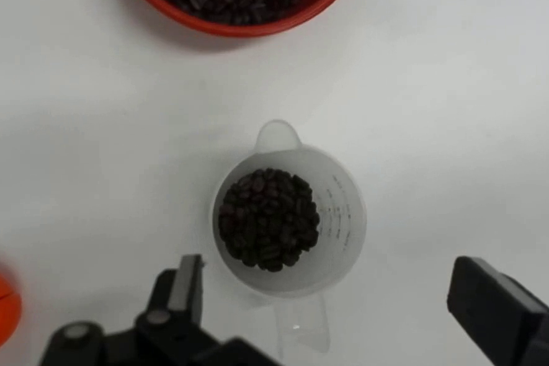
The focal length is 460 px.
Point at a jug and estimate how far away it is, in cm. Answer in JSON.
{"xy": [291, 288], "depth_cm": 28.6}
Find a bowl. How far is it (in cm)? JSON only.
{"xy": [250, 30], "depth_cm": 28.0}
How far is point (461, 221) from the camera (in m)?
0.341
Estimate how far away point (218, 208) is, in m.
0.303
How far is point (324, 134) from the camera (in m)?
0.337
